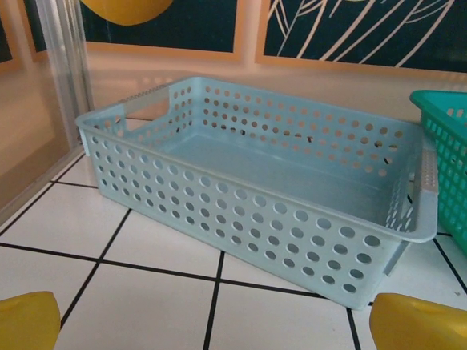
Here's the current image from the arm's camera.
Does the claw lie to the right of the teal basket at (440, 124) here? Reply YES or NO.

NO.

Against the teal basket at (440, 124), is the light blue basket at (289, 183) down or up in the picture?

Down.

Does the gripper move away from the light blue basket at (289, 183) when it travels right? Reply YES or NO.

NO.

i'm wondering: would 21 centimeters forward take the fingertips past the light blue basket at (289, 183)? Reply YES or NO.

NO.

